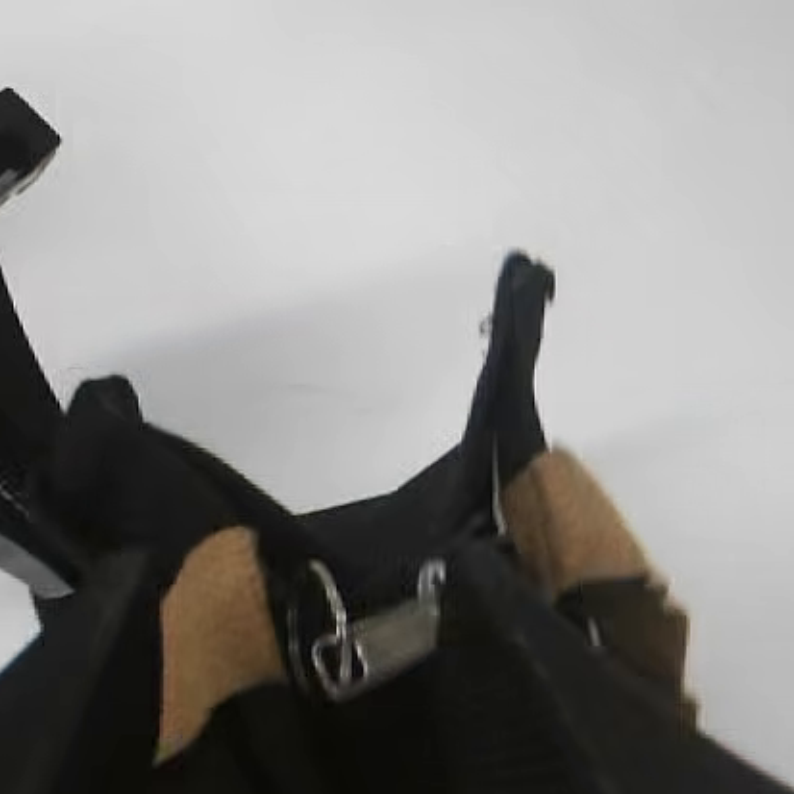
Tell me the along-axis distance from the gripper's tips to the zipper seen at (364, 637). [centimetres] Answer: 2.3 centimetres.
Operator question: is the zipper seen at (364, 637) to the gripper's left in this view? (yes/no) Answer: No.
